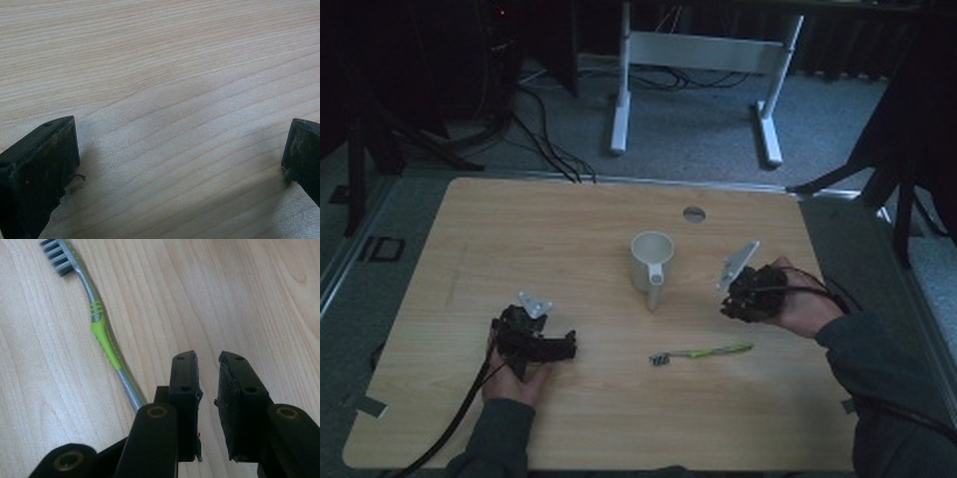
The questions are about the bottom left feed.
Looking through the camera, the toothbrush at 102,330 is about 17.7 centimeters away.
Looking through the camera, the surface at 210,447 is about 19.0 centimeters away.
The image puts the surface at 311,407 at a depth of 19.9 centimeters.
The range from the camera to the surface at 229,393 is 8.4 centimeters.
